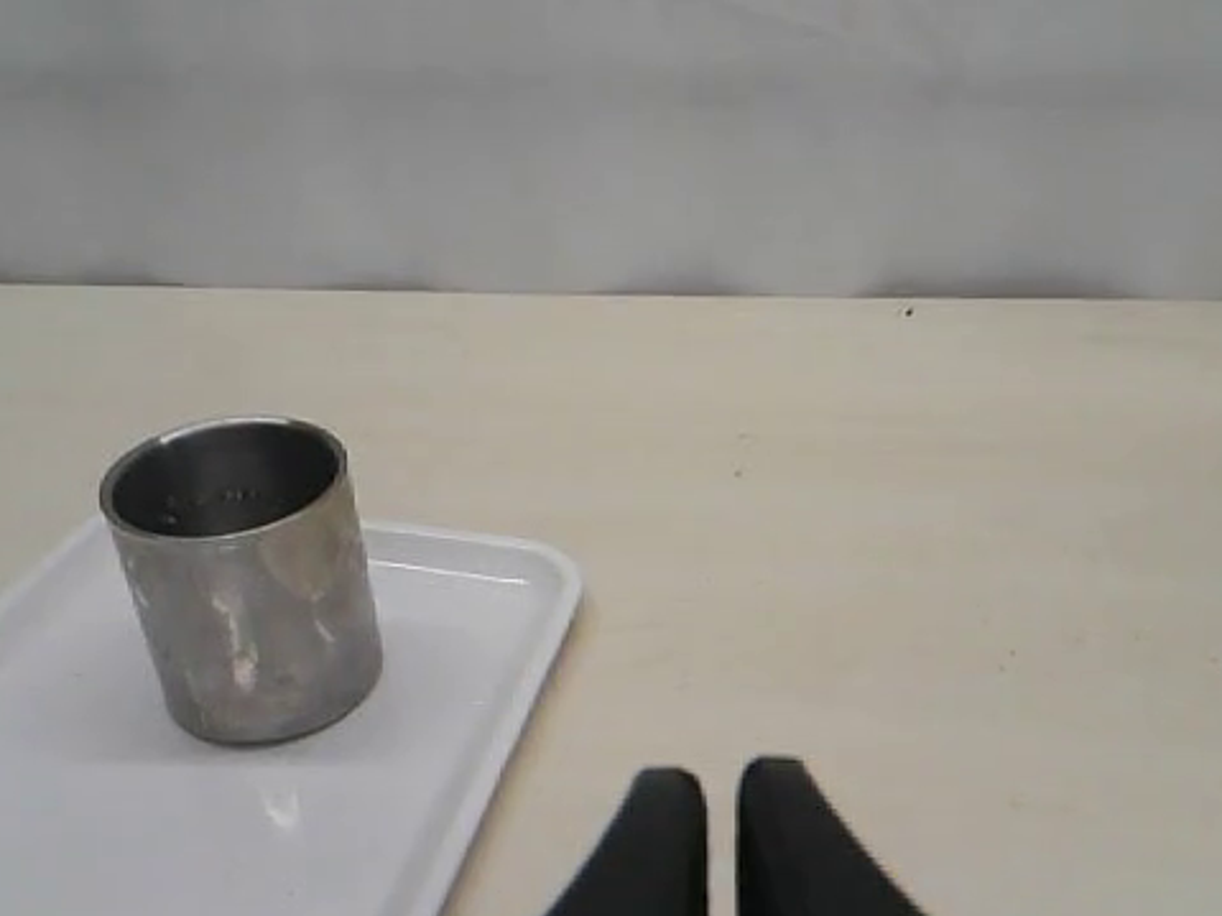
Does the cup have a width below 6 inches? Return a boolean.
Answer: True
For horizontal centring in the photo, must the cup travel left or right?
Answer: Right.
